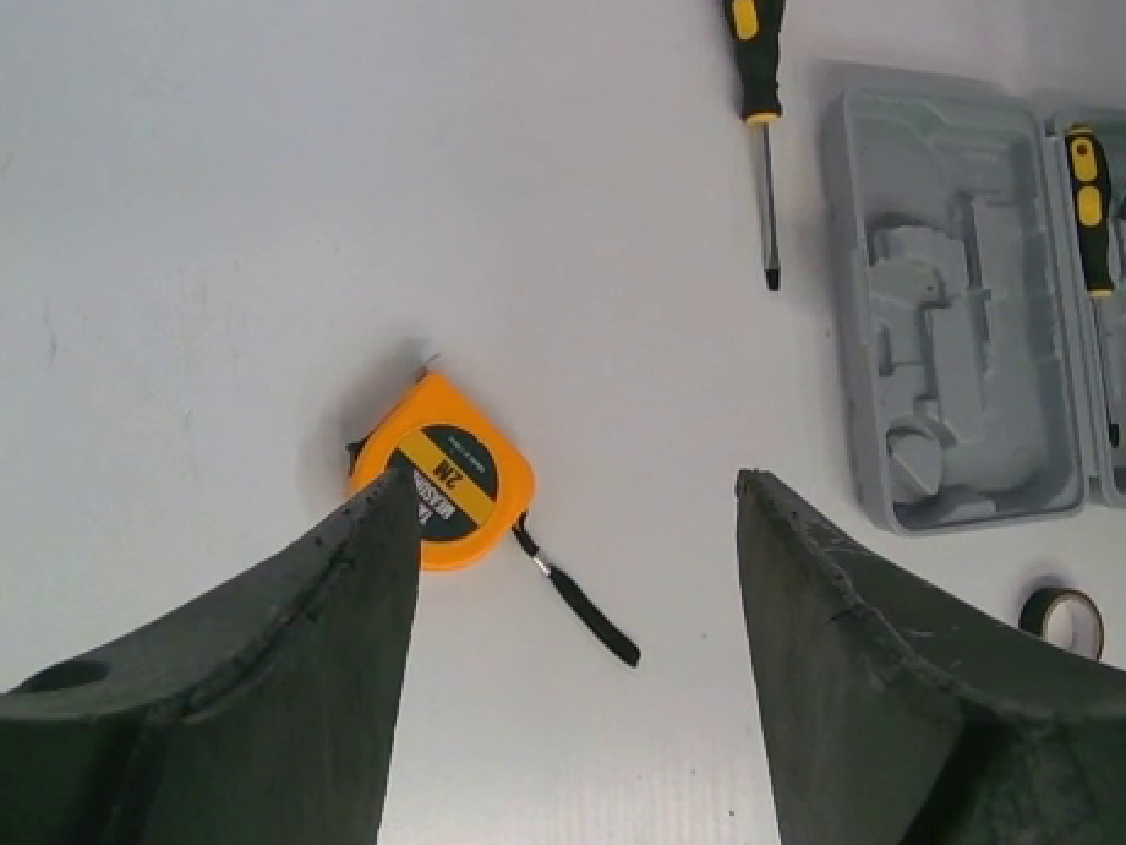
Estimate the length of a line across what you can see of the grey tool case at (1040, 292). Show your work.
Physical span ~ 19.9 cm
Opposite edges: (1021, 101), (1062, 513)
Apparent span = sqrt((1062 - 1021)**2 + (513 - 101)**2) = 414 px
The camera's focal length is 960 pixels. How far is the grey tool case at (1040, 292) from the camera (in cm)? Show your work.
Distance = focal length * physical span / apparent span = 960 * 19.9 / 414 = 46.1 cm
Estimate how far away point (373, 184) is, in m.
0.355
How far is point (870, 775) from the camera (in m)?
0.081
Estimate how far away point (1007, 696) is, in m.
0.063
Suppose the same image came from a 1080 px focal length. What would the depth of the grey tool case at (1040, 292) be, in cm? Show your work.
Distance = focal length * physical span / apparent span = 1080 * 19.9 / 414 = 51.9 cm
